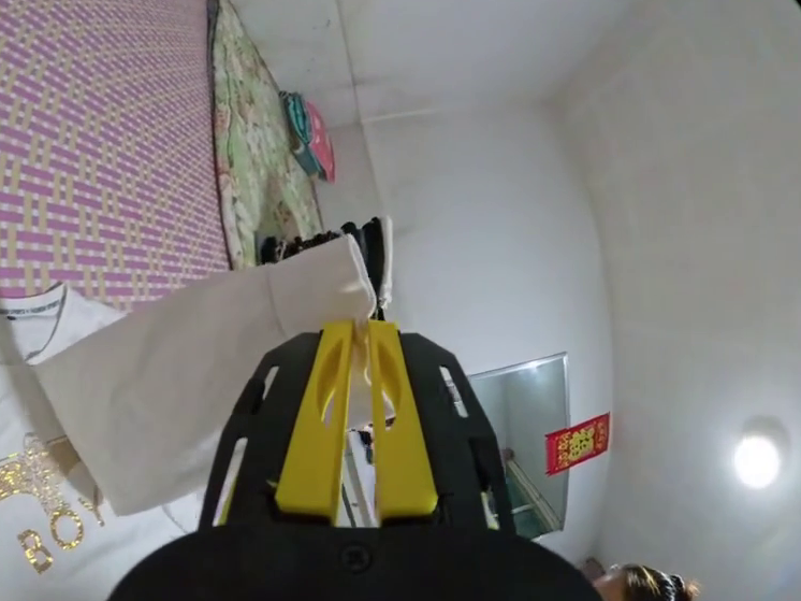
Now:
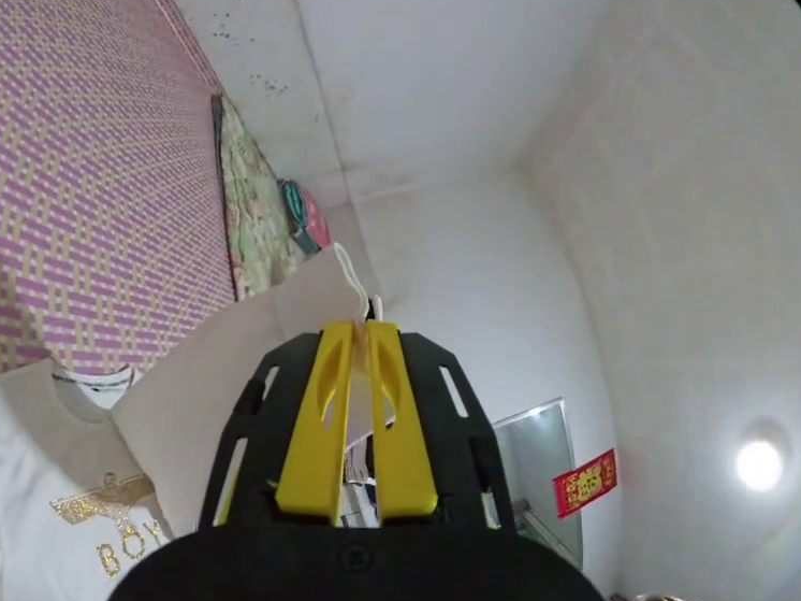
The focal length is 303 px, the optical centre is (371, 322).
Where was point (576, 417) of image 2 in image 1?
[577, 375]
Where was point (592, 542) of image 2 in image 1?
[576, 503]
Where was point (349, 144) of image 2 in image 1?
[363, 56]
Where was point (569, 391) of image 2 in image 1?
[574, 348]
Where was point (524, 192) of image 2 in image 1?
[548, 133]
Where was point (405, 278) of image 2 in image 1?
[413, 209]
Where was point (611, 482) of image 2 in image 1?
[602, 446]
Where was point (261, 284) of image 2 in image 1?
[252, 198]
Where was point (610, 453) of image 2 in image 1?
[605, 416]
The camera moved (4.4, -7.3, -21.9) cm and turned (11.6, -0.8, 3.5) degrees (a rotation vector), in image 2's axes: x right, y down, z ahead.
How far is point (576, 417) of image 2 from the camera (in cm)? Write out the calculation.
Same point in image 1: (577, 375)
Lens distortion: too large to triangulate
Estimated depth ≈ 306.5 cm
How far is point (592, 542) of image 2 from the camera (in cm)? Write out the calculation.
Same point in image 1: (576, 503)
Lens distortion: too large to triangulate
Estimated depth ≈ 297.6 cm
